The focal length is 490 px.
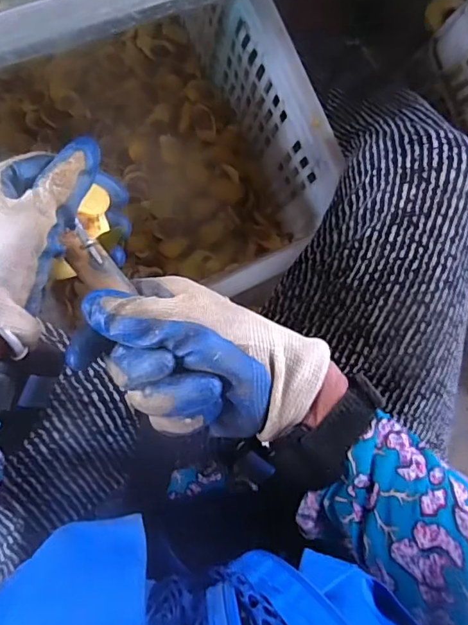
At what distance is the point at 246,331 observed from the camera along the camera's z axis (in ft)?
0.887

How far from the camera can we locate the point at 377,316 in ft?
1.204

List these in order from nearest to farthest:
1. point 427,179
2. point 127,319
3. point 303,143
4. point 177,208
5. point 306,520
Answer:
point 127,319, point 306,520, point 427,179, point 303,143, point 177,208

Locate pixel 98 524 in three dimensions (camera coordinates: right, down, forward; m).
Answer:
(-0.061, 0.093, 0.224)

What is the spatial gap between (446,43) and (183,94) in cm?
32.8

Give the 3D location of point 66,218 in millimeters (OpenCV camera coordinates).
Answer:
(-96, -54, 272)

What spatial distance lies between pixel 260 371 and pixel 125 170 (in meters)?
0.432

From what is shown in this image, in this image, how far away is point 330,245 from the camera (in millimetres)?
385

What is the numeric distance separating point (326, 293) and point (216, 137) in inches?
14.08

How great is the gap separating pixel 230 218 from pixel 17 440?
0.403 metres

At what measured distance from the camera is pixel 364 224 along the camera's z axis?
370 mm

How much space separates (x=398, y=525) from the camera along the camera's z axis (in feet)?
0.907

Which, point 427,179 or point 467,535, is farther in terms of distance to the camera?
point 427,179

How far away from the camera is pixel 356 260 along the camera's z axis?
37.0cm

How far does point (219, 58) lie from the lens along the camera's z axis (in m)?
0.588

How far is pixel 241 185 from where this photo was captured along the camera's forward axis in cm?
63.9

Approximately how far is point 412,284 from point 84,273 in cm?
22.7

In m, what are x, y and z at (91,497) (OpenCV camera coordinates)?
(-0.108, 0.137, 0.378)

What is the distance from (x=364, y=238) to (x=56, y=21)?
247mm

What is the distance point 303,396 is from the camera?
280mm

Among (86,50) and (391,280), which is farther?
(86,50)

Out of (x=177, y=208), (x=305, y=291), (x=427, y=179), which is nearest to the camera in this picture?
(x=427, y=179)

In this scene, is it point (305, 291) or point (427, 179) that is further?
point (305, 291)
